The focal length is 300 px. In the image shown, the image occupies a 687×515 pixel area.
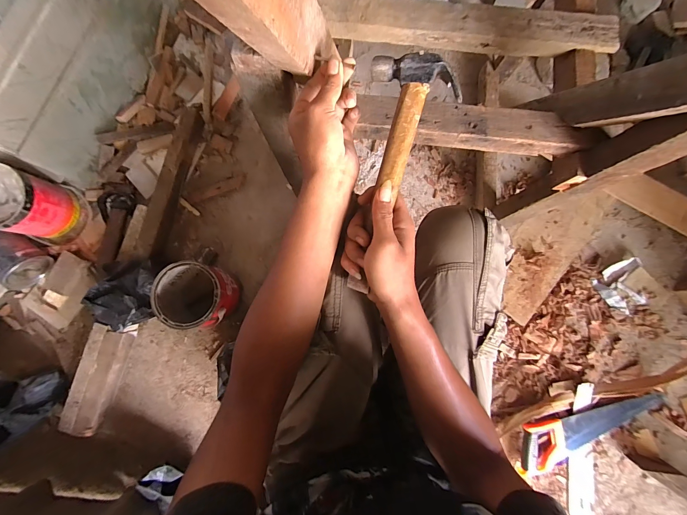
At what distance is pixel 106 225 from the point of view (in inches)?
31.58

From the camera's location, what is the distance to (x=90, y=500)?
771mm

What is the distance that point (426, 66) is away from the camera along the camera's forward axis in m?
0.283

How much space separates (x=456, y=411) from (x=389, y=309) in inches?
6.02

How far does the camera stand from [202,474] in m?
0.243

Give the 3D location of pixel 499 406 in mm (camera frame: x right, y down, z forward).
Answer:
(413, 396, 782)

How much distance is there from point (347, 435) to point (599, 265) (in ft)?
2.820

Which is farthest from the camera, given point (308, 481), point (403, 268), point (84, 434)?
point (84, 434)

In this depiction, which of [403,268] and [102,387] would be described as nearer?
[403,268]

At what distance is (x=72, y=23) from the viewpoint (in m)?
0.733

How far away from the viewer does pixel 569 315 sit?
0.811 metres

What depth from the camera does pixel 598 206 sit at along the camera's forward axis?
81.3 cm

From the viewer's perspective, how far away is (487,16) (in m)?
0.518

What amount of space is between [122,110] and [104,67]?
10.3cm

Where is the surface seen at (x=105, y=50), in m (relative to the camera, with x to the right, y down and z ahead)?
(-0.635, -0.551, 0.787)

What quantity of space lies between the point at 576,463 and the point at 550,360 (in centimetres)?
26.3

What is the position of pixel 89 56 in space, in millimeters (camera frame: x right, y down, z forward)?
(-661, -523, 767)

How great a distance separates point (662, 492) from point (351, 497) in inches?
38.34

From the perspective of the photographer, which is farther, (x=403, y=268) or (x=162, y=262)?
(x=162, y=262)

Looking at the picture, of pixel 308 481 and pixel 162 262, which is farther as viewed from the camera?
pixel 162 262

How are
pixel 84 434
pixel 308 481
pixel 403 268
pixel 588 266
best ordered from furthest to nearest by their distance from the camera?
1. pixel 588 266
2. pixel 84 434
3. pixel 308 481
4. pixel 403 268

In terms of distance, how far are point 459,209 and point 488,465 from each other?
323 mm

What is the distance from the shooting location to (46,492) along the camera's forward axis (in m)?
0.763
